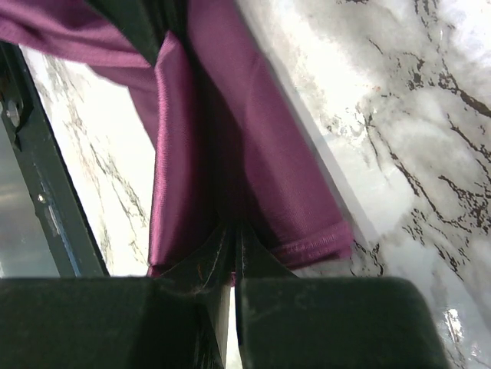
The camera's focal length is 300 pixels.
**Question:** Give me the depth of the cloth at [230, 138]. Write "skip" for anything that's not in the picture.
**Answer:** 13.8cm

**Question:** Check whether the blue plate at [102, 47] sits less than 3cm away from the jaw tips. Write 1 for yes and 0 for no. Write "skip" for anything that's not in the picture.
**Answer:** skip

